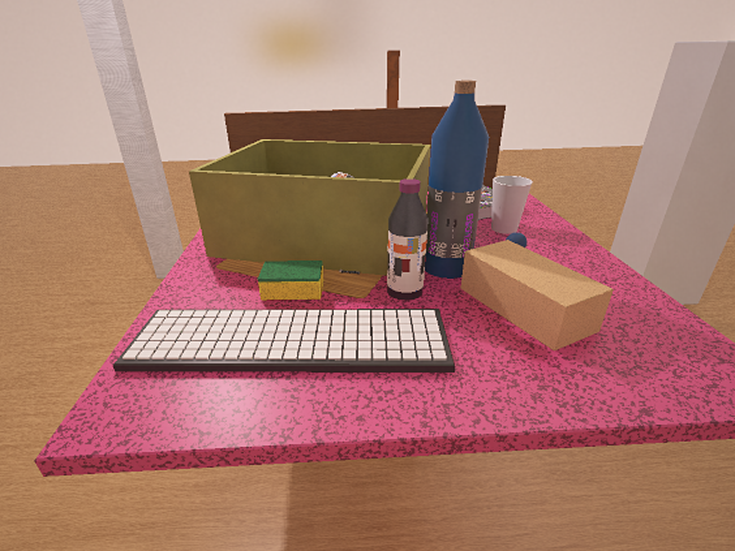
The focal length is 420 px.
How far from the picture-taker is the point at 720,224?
198.9cm

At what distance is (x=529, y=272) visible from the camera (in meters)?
0.61

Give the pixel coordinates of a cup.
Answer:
(508, 202)

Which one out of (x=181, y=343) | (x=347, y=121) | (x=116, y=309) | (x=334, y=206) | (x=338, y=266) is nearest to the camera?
(x=181, y=343)

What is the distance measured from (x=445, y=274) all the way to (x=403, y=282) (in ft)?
0.37

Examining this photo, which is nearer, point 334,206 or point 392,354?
point 392,354

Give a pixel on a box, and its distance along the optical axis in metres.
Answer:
(536, 293), 0.571 metres

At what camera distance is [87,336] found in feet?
6.41

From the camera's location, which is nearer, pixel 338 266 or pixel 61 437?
pixel 61 437

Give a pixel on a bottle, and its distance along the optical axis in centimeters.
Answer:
(407, 244), 63.4 centimeters

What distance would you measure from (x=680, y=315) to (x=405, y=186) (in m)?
0.45

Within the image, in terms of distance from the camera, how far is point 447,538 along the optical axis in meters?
1.14

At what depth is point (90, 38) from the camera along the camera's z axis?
187.2cm

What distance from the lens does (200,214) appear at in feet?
2.57

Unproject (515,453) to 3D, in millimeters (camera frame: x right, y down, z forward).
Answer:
(486, 589, 1388)

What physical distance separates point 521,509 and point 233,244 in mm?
1105

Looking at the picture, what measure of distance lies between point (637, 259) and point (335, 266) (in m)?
1.94

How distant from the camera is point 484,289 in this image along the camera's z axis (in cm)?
66.1

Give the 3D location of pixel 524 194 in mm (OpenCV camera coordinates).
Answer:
(321, -165, 876)

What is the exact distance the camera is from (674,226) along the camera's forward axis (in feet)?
6.47
